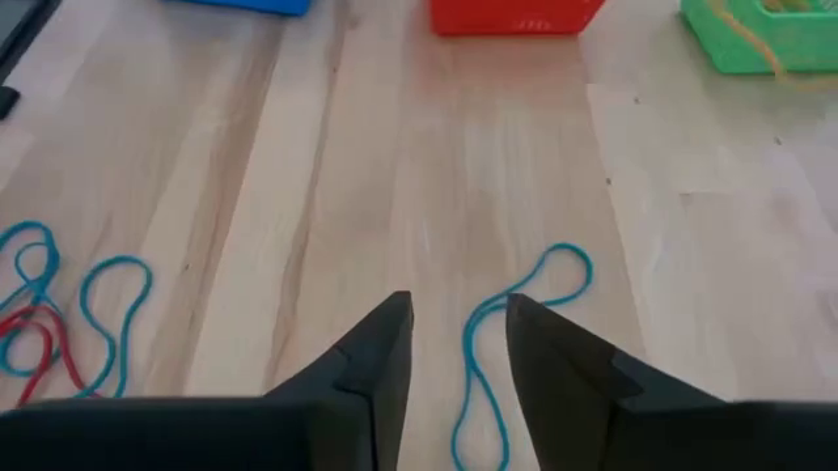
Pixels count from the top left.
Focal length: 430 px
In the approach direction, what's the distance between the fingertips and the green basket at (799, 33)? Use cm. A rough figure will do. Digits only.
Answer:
23
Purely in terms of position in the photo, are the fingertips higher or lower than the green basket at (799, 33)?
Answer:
lower
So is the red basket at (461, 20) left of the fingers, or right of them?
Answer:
right
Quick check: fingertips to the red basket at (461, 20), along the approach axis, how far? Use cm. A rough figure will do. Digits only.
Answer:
27
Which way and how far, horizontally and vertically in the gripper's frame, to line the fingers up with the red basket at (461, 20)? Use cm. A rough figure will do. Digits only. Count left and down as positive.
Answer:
(-2, -10)
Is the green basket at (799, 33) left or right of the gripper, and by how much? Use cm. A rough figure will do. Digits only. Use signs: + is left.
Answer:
-25
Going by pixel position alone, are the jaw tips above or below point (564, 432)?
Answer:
above
